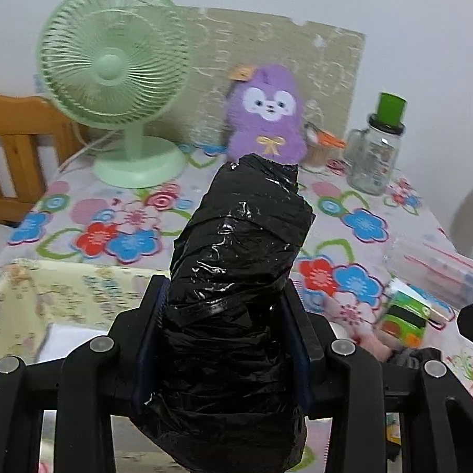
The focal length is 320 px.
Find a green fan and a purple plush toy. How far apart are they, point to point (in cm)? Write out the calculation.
Green fan: pixel (115, 45), depth ≈ 35.1 cm
Purple plush toy: pixel (263, 106), depth ≈ 53.3 cm
Difference across the image ≈ 20.7 cm
Depth difference = 53.3 - 35.1 = 18.2 cm
Straight-line distance = sqrt(difference across the image^2 + depth difference^2) = sqrt(20.7^2 + 18.2^2) = 27.6 cm
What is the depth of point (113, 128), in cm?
45.0
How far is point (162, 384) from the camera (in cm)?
8.7
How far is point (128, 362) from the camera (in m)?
0.07
